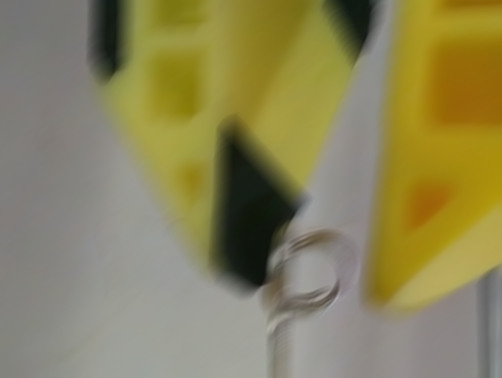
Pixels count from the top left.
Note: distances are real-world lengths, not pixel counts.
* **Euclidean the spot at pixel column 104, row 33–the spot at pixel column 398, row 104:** 49 mm
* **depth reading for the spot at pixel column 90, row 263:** 270 mm
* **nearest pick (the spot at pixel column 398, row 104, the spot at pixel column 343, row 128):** the spot at pixel column 398, row 104
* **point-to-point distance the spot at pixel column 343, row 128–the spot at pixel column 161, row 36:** 266 mm
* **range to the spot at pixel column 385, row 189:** 66 mm
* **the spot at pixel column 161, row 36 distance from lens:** 83 mm
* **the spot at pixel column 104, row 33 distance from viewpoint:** 89 mm
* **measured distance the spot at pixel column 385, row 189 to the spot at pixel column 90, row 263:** 228 mm
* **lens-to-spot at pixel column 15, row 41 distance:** 298 mm
